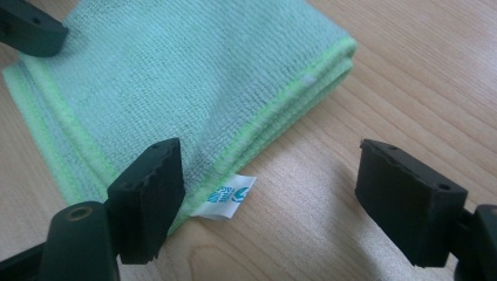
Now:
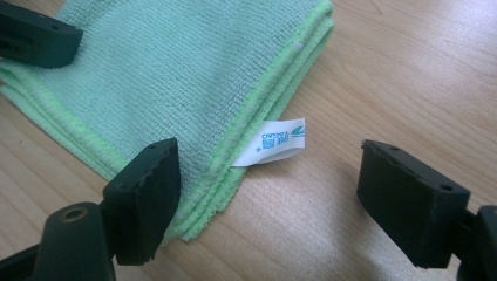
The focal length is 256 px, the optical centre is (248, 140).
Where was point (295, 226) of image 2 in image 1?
[459, 79]
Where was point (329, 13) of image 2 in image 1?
moved
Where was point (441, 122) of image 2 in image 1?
out of view
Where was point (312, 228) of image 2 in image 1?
[473, 82]
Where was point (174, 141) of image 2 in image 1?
on the gripper
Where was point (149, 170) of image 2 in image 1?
on the gripper
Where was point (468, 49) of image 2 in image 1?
out of view
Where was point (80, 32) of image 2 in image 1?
moved
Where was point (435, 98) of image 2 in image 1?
out of view
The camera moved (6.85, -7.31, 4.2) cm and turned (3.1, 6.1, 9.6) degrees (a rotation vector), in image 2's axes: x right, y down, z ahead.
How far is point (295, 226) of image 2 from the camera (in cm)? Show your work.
Same point in image 1: (459, 79)
Lens distortion: small
Without the rotation = (459, 79) rotated by (-3.1, -6.1, -9.6) degrees = (404, 68)
Disparity in y = 68 - 226 = -158 px
Pixels from centre = 68 - 140 = -72 px
Depth = (focal length * move down - pixels from centre * move ahead) / disparity = (256 * (-7.31) - (-72) * 4.2) / (-158) = (-1871.36 - (-302.4)) / (-158) = -1568.96 / (-158) = 9.9 cm
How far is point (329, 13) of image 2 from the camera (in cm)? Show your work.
Same point in image 1: it moved, so can't triangulate
Depth by eye ≈ 9.5 cm
